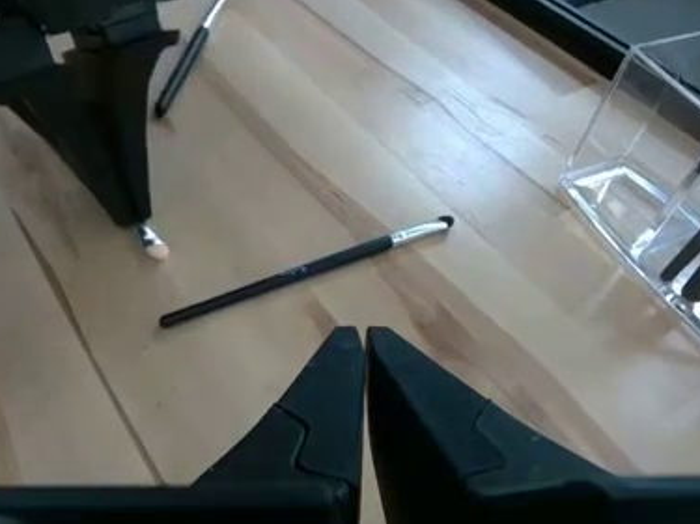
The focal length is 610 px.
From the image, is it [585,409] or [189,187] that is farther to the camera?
[189,187]

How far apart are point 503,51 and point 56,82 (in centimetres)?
29.8

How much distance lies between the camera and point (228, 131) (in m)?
0.31

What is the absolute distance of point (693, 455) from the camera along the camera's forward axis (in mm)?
230

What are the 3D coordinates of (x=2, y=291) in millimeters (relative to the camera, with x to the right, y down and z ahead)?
(-132, 11, 223)

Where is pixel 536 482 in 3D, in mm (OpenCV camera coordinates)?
(18, 21, 59)

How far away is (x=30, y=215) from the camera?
24.9 cm

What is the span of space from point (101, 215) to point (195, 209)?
0.04m

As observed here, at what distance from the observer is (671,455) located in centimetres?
22.8

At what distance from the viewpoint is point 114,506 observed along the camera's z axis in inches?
1.32

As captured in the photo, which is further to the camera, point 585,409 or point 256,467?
point 585,409

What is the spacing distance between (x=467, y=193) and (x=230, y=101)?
0.440 feet

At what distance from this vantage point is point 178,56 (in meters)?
0.34

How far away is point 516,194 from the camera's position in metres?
0.31

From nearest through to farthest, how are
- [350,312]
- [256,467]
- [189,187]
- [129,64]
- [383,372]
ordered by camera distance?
[256,467], [383,372], [129,64], [350,312], [189,187]

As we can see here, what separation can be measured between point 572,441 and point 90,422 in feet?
0.56

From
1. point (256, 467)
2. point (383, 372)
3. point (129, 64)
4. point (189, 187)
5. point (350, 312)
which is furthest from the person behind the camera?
point (189, 187)

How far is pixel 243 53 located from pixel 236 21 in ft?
0.12

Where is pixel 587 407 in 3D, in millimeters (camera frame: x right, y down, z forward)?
(90, 55, 236)

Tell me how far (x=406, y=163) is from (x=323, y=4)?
6.44 inches

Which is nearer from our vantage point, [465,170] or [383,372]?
[383,372]

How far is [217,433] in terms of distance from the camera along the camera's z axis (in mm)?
203

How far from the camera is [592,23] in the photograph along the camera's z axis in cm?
41.3
